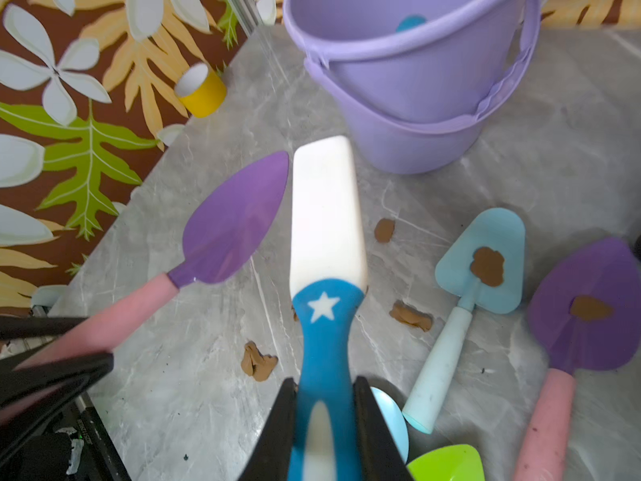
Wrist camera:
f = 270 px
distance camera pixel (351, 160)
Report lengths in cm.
around 14.3cm
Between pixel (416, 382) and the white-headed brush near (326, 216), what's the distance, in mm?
around 206mm
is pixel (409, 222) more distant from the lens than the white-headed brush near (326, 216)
yes
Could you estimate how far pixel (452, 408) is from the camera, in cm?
around 23.8cm
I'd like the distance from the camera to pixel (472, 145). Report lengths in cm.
around 32.2cm
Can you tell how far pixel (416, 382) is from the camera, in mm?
around 255mm
